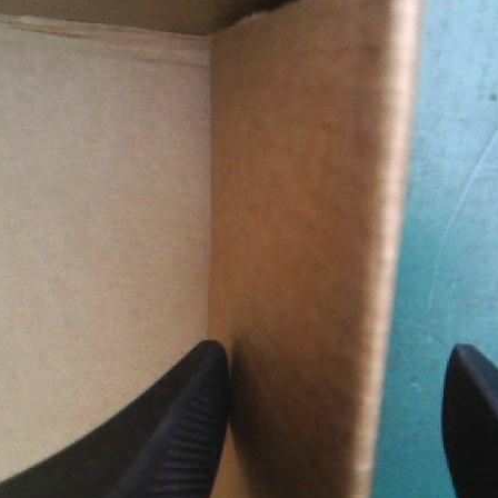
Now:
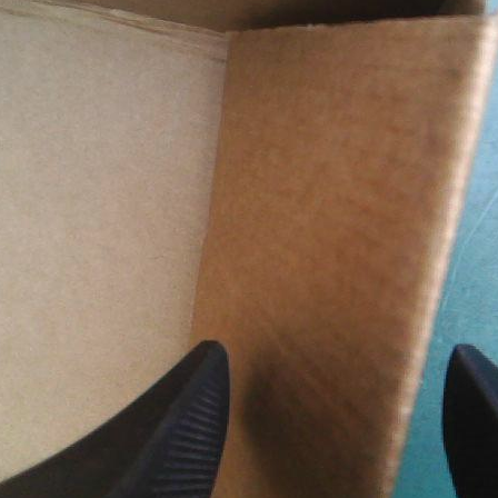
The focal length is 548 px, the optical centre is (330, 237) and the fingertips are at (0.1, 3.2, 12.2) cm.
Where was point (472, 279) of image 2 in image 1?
[457, 270]
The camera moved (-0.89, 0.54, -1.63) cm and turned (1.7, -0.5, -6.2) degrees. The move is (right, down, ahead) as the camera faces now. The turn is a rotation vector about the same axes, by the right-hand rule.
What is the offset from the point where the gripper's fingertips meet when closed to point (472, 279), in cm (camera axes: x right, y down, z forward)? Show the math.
In image 1: (457, 270)
Lens distortion: small
Without the rotation = (457, 270) rotated by (-1.7, 0.5, 6.2) degrees = (457, 300)
Parallax in y = 300 - 279 = 21 px
Pixels from centre = 300 - 237 = 63 px
Depth = (focal length · move down - pixels from centre · move ahead) / parallax = (548 · 0.54 - 63 · (-1.63)) / 21 = (295.92 - (-102.69)) / 21 = 398.61 / 21 = 19.0 cm
Right of the camera = (x - centre x) · depth / focal length = (472 - 330) · 19.0 / 548 = 4.9 cm
Down from the camera = (y - centre y) · depth / focal length = (279 - 237) · 19.0 / 548 = 1.5 cm
Offset = (right, down, depth) - fingertips = (4.9, 1.5, 19.0) - (0.1, 3.2, 12.2) = (4.8, -1.7, 6.8) cm
Would closing now pinch that exact spot? no
